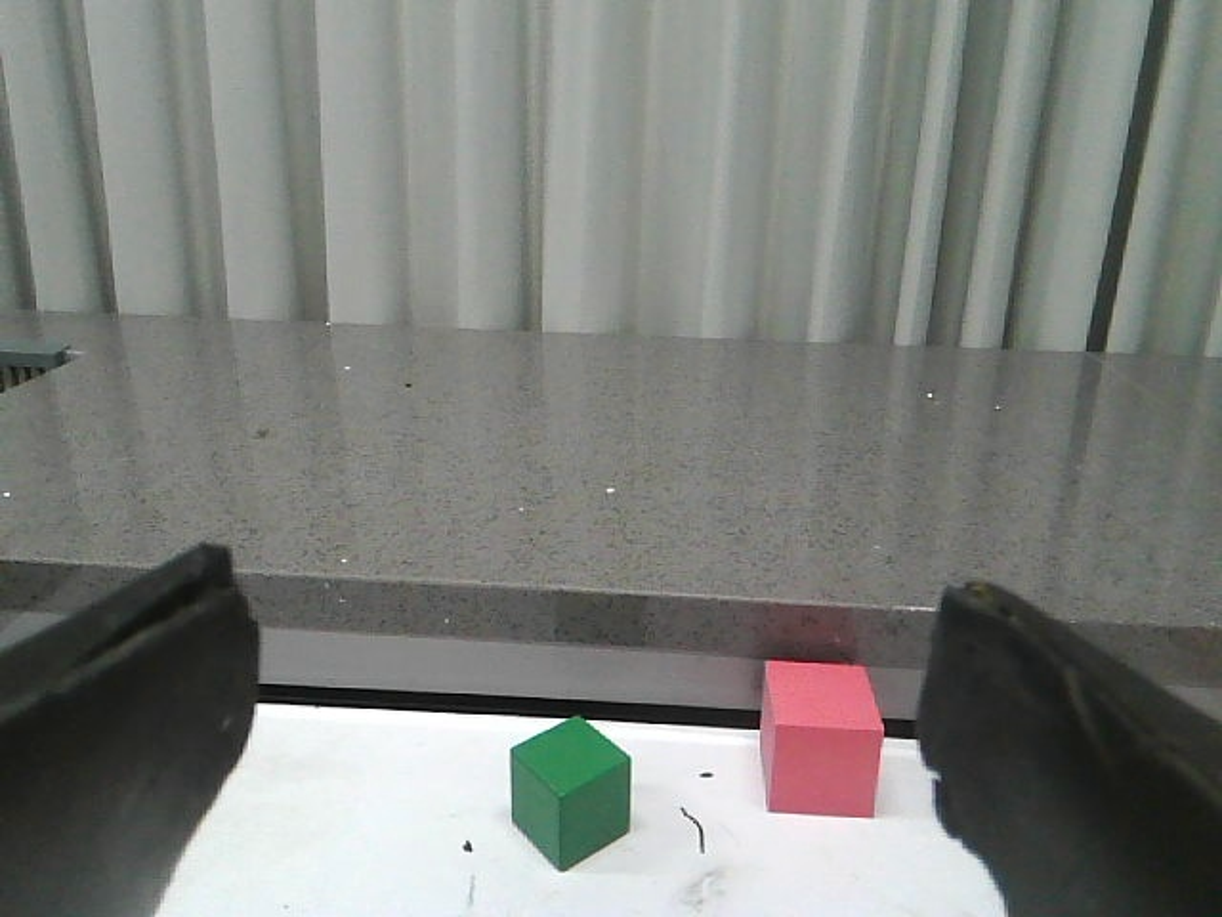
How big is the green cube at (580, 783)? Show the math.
Physical size: about 7.2 cm
Edge pixels: (516, 822), (628, 755)
Size in the image = sqrt((628 - 516)^2 + (822 - 755)^2) = 131 px
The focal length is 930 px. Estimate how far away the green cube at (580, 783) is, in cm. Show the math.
Distance from the camera = focal length * physical size / size in the image = 930 * 7.2 / 131 = 51.1 cm
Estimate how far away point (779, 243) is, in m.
1.16
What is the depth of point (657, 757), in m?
0.58
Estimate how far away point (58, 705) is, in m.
0.07
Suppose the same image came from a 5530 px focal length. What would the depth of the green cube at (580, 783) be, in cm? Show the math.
Distance from the camera = focal length * physical size / size in the image = 5530 * 7.2 / 131 = 303.9 cm
